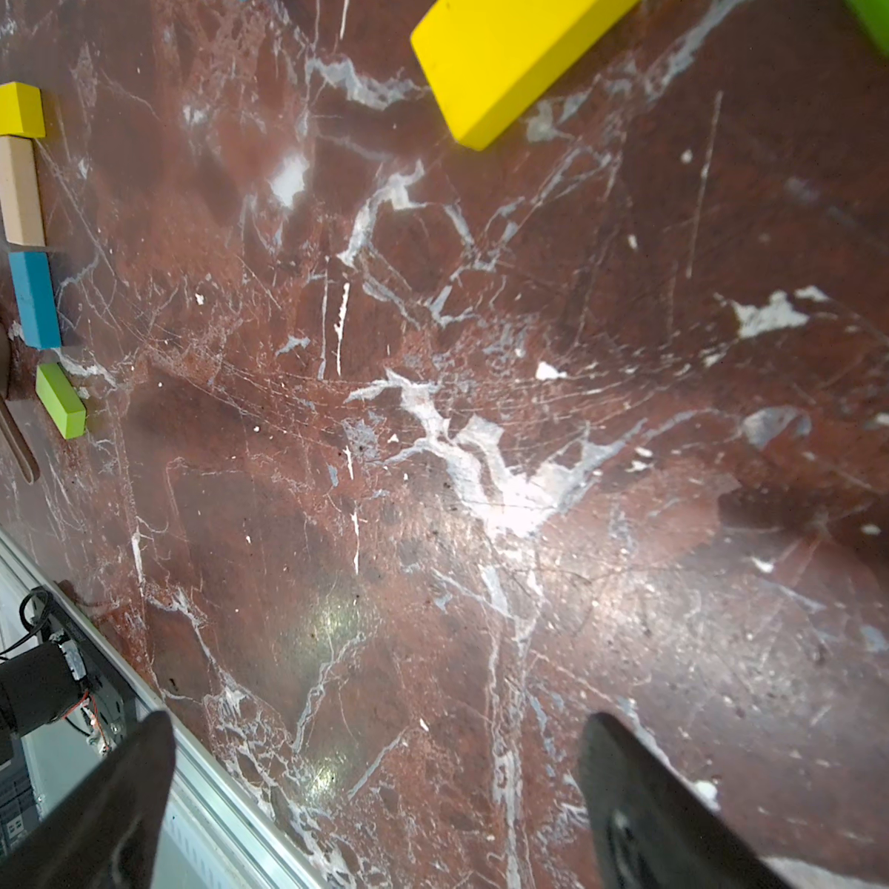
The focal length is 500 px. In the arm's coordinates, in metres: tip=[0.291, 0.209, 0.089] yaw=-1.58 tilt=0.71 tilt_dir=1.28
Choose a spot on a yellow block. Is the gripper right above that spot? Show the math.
Yellow block: at (513, 61)
Going straight down, the gripper lands at: (545, 560)
Error right in the picture: about -0.014 m
Error up in the picture: about 0.124 m
Picture right, in the arm's axes = (cos(yaw), sin(yaw)) = (cos(-1.58), sin(-1.58)) = (-0.009, -1.000)
Picture up, in the arm's axes = (-sin(yaw), cos(yaw)) = (1.000, -0.009)
Move = error right * picture right + error up * picture up = -0.014 * (-0.009, -1.000) + 0.124 * (1.000, -0.009) = (0.124, 0.013) m
Target = tip + move = (0.291, 0.209) + (0.124, 0.013) = (0.415, 0.222) m
Length of the move = sqrt(0.124^2 + 0.013^2) = 0.125 m
Lined up (within 0.02 m)? 0.125 >= 0.02, so no
